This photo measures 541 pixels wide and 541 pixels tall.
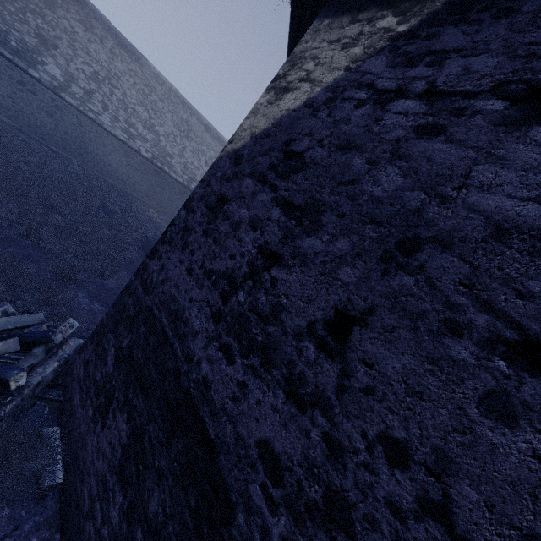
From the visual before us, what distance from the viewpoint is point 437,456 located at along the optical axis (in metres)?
1.35

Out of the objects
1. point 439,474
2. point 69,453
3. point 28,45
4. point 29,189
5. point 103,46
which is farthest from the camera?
point 103,46

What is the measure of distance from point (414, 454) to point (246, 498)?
1192 mm

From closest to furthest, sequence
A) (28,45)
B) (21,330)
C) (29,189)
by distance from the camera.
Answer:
(21,330) → (29,189) → (28,45)

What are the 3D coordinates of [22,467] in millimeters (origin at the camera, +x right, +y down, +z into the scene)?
(-2902, 2299, 3164)

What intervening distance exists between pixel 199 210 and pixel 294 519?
3288 millimetres

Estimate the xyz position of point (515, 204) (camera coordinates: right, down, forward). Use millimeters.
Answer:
(1376, -373, 1521)

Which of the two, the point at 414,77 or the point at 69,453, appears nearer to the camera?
the point at 414,77

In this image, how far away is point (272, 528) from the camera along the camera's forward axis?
5.56 feet

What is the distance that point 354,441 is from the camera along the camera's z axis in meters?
1.58

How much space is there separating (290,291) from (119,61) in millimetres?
26383

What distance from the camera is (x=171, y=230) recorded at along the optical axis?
3969 mm

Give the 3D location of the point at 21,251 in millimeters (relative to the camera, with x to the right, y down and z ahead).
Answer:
(-6054, -463, 6578)

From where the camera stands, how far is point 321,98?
9.73 feet

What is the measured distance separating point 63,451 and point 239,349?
3004 millimetres

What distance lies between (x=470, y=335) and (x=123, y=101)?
25.0 m

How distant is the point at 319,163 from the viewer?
2.60m

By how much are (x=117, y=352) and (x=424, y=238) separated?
3777 mm

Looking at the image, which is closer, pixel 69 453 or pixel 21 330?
pixel 69 453

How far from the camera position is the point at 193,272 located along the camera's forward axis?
320 cm

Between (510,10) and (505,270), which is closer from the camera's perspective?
(505,270)

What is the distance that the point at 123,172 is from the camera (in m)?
20.0

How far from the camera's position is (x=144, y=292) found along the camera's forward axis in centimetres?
376
